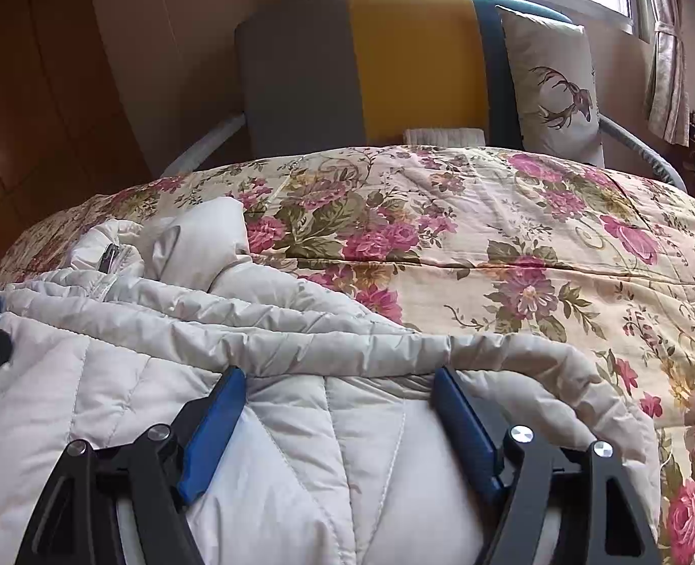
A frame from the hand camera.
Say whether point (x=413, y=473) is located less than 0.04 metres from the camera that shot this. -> No
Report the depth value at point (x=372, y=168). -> The z-distance from the camera to point (x=372, y=168) is 0.308 metres.
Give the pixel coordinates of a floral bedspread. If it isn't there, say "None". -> (x=540, y=258)
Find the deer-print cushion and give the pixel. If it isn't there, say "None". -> (x=555, y=87)
